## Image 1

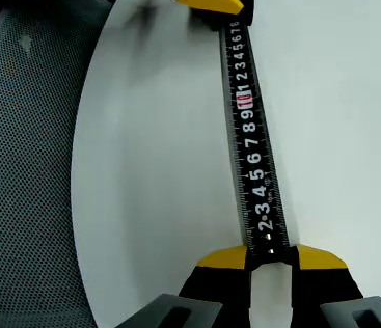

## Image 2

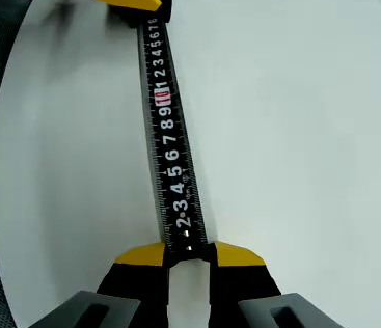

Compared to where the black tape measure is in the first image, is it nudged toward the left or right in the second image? left
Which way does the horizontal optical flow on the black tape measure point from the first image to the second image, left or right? left
